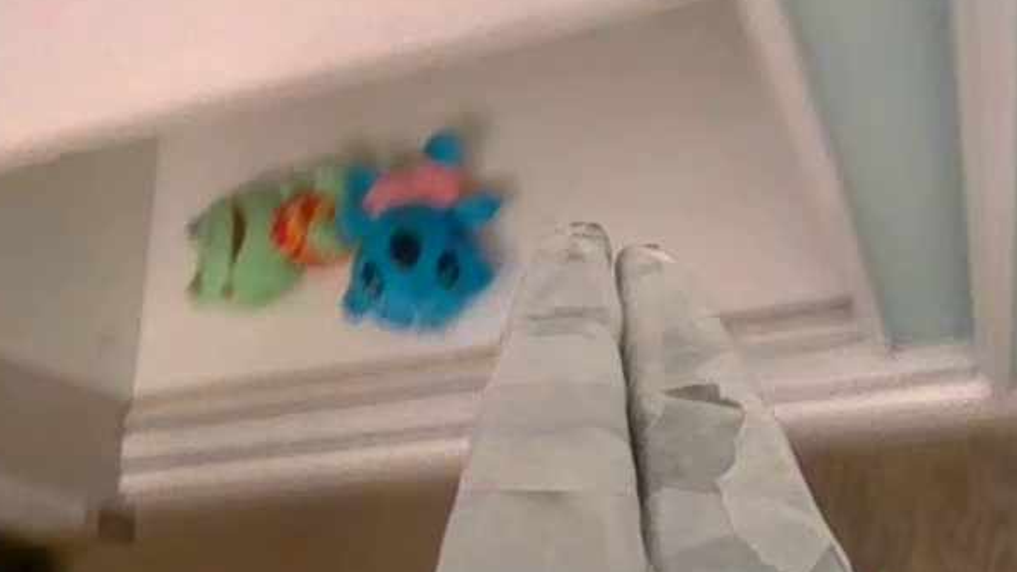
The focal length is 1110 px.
From this photo, how wide is the green plush toy located at (267, 239)? Round it. approximately 14 cm
How far into the scene is the green plush toy located at (267, 239), counting from the camera? Round it. approximately 108 cm
Give me the direct distance from the green plush toy located at (267, 239) to the blue plush toy located at (411, 213). Round it. approximately 16 cm
